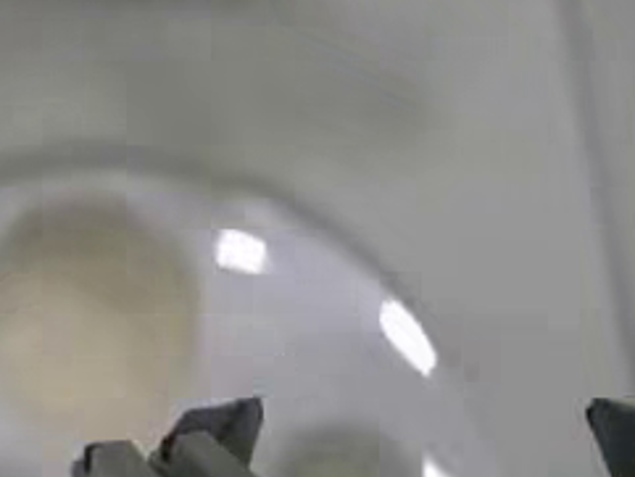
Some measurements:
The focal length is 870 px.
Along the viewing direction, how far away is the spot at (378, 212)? The spot at (378, 212) is at a depth of 15.4 in.
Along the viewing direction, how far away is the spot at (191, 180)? The spot at (191, 180) is at a depth of 13.9 in.
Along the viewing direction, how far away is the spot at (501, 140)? The spot at (501, 140) is at a depth of 16.8 in.
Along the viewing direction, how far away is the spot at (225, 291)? The spot at (225, 291) is at a depth of 14.1 in.
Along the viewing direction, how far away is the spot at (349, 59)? The spot at (349, 59) is at a depth of 15.8 in.
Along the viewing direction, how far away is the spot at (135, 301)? The spot at (135, 301) is at a depth of 13.6 in.
